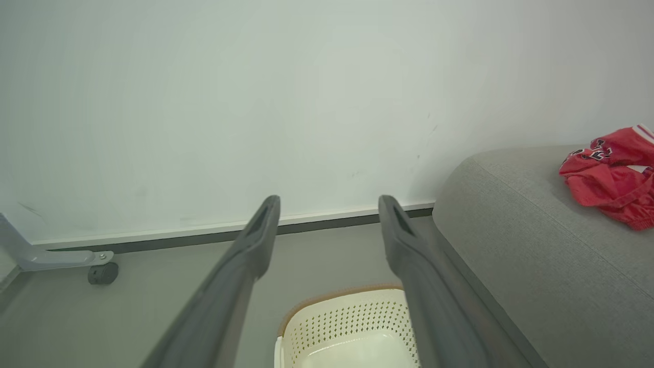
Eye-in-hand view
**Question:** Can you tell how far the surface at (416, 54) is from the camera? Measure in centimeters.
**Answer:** The depth is 57.3 centimeters.

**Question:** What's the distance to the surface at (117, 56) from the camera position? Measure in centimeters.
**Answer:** Depth: 44.2 centimeters.

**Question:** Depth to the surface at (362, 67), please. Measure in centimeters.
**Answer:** Somewhere near 56.1 centimeters.

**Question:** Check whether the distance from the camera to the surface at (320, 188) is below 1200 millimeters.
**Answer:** Yes.

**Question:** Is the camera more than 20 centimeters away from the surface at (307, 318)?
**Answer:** Yes.

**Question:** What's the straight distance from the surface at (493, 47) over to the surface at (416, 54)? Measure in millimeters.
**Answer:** They're about 220 millimeters apart.

